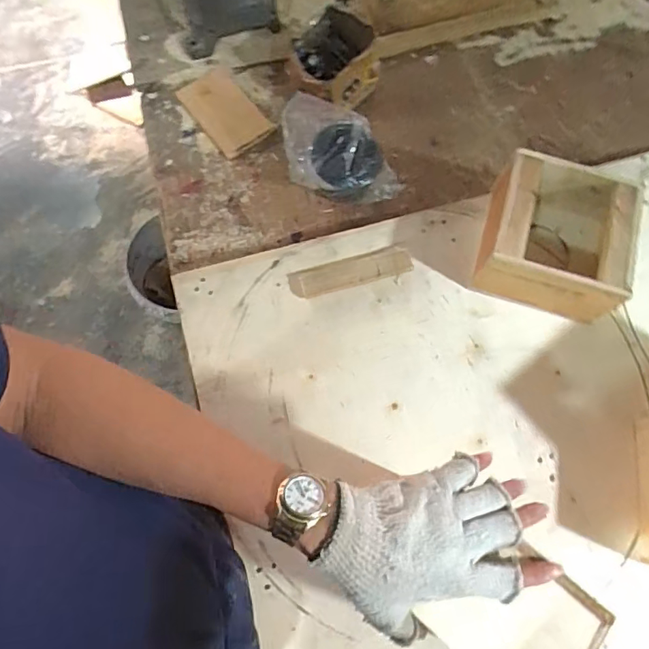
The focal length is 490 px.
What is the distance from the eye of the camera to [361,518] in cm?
34.1

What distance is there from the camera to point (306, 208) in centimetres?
72.6

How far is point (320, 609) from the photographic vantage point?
529mm

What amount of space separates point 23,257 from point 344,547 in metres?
1.532

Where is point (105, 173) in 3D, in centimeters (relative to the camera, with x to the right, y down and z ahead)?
(-69.2, -47.9, 156.0)

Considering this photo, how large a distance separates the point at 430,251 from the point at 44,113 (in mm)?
1717

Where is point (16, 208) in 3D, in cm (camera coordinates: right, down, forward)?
(-99.2, -37.2, 158.7)

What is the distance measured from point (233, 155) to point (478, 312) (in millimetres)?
438

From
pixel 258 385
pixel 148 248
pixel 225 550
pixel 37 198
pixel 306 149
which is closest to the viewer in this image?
pixel 225 550

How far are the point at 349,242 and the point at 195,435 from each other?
0.381m

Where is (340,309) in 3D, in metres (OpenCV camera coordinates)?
(0.022, -0.019, 0.632)

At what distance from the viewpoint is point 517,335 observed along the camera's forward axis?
616 millimetres

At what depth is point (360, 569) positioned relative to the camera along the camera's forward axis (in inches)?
13.04

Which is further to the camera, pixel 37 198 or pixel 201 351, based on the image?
pixel 37 198

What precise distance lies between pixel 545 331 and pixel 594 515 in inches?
8.74

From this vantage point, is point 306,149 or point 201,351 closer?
point 201,351

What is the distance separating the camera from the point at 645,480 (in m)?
0.549

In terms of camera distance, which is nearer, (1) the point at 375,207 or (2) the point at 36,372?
(2) the point at 36,372

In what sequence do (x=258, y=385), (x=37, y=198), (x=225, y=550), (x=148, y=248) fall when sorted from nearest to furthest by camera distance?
(x=225, y=550) < (x=258, y=385) < (x=148, y=248) < (x=37, y=198)

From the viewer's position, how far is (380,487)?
0.364 metres

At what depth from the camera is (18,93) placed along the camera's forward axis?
1699mm

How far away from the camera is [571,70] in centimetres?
76.0

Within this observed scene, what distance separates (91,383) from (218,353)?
0.904ft
